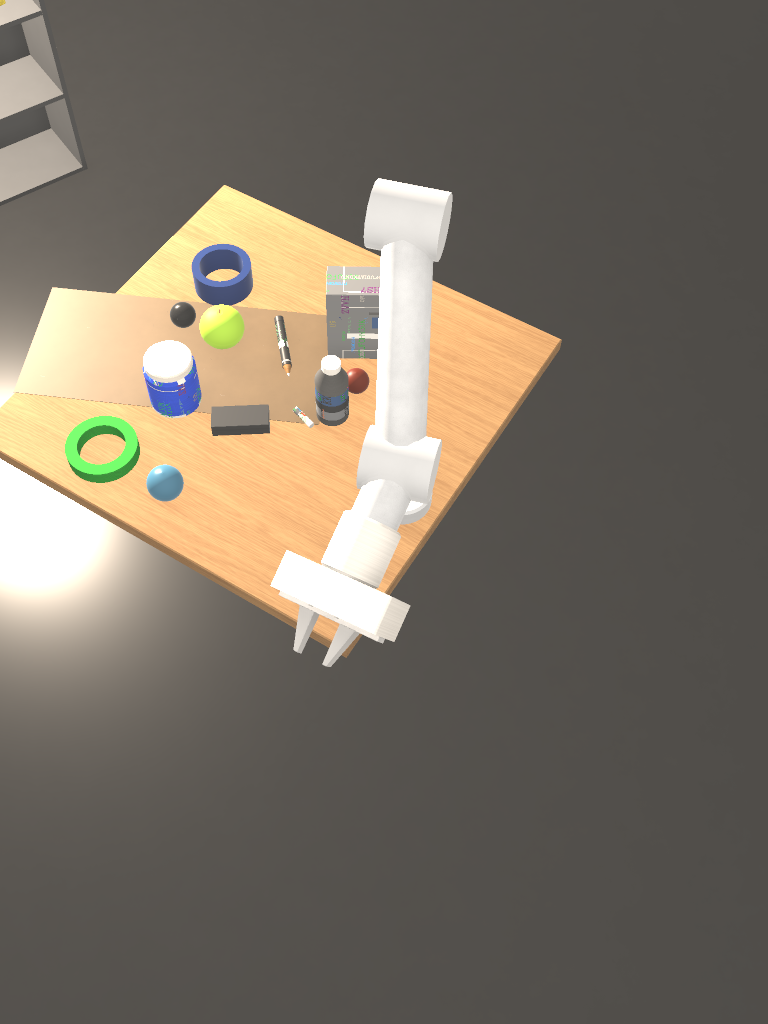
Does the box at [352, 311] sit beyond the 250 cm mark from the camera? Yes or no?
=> no
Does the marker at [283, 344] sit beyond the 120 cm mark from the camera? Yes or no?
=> yes
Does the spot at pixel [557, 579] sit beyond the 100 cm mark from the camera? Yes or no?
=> yes
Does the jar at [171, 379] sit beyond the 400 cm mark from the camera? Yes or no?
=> no
